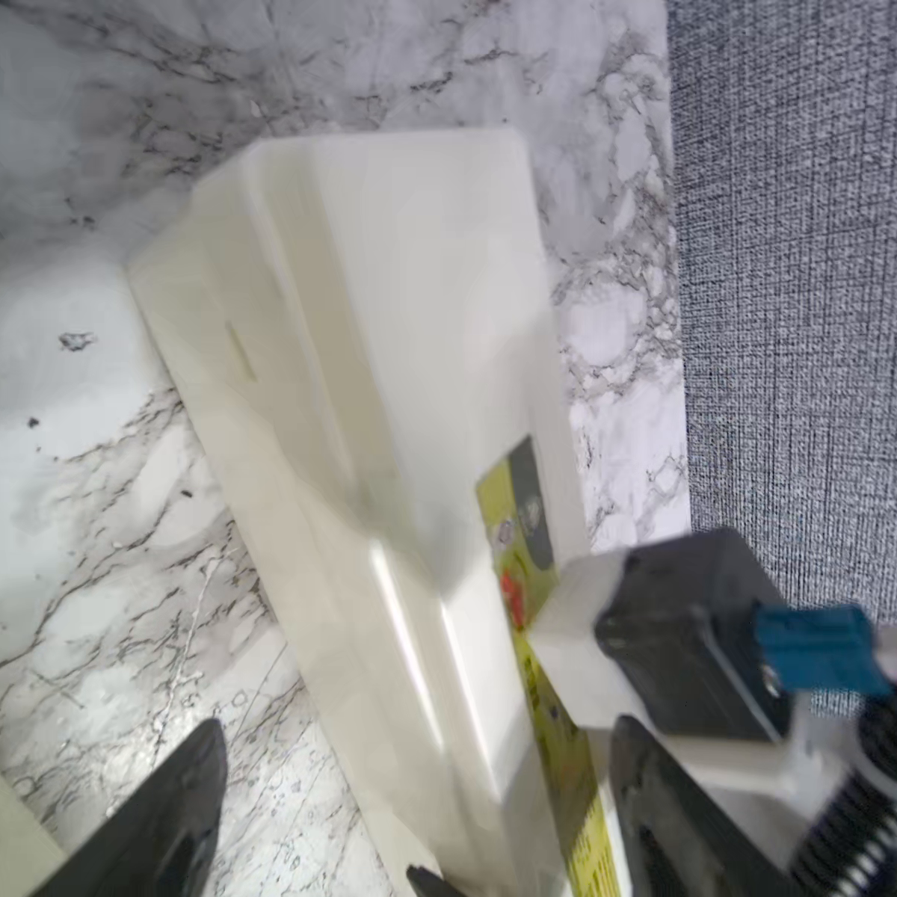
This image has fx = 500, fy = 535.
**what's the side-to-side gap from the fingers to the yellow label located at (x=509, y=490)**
Right: 3 centimeters

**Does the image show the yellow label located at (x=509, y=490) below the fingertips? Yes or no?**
No

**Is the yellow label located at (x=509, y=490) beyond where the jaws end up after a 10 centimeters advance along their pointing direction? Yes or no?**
No

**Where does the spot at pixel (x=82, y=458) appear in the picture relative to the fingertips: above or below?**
Above

